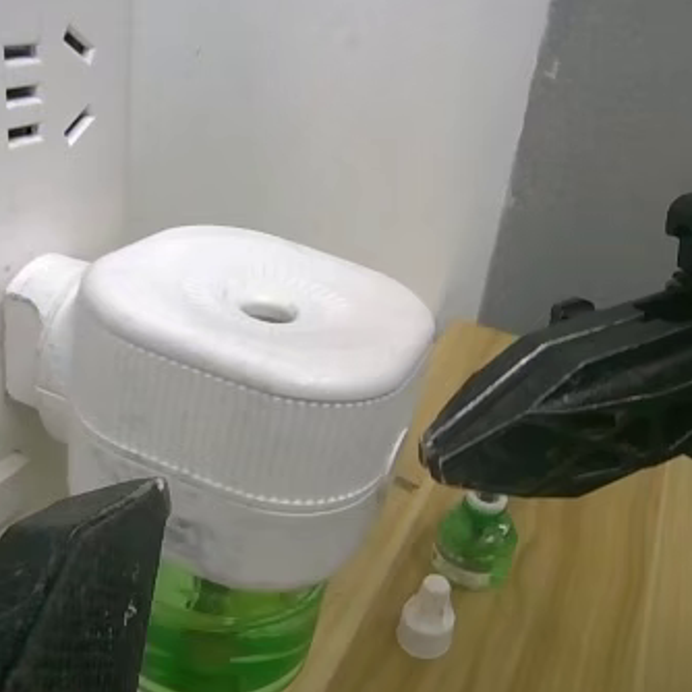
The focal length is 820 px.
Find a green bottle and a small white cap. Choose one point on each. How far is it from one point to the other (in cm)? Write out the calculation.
Green bottle: pixel (477, 535), depth ≈ 42.2 cm
Small white cap: pixel (427, 614), depth ≈ 38.8 cm
Gap across the image ≈ 4.3 cm
Depth gap = 42.2 - 38.8 = 3.4 cm
Distance = √(gap across the image² + depth gap²) = √(4.3² + 3.4²) = 5.5 cm
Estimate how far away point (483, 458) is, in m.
0.14
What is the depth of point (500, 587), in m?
0.43
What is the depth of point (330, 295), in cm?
15.1
